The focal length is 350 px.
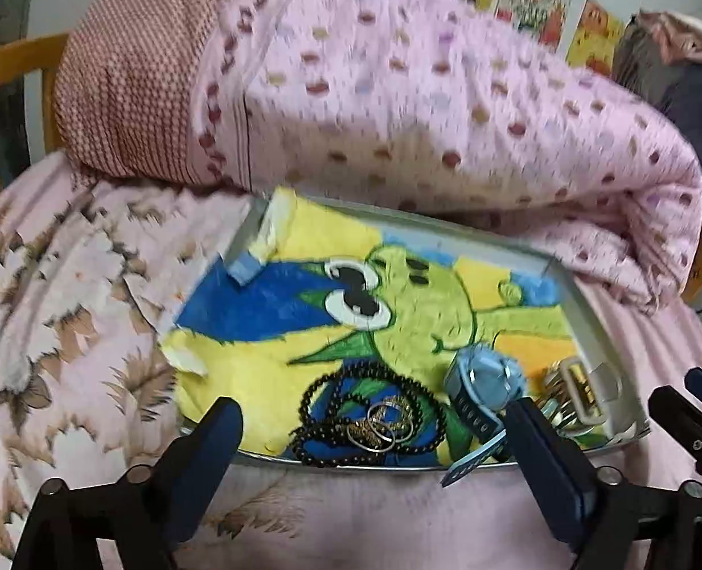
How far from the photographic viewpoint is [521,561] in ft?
0.46

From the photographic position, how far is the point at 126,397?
175 millimetres

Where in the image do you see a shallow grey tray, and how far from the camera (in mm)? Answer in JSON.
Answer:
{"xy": [594, 320], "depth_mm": 298}

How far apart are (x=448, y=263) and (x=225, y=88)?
282 millimetres

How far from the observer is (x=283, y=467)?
0.558 feet

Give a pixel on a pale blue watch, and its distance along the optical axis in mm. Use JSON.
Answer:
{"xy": [485, 383], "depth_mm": 197}

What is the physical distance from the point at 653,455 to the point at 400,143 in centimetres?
37.2

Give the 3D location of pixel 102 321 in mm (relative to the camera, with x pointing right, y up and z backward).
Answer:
(-186, -24, -213)

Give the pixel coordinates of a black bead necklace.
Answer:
(324,437)

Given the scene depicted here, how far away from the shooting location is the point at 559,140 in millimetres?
281

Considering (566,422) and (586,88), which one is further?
(586,88)

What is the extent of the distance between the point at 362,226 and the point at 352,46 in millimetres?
188

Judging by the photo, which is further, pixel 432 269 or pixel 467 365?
pixel 432 269

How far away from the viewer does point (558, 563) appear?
136 millimetres

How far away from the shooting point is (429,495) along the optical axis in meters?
0.17

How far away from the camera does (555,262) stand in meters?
0.37

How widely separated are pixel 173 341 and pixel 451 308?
0.23 metres

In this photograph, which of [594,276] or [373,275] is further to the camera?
[594,276]

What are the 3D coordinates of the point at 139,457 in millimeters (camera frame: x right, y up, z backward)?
(-120, -93, -152)

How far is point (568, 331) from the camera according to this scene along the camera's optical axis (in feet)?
1.04
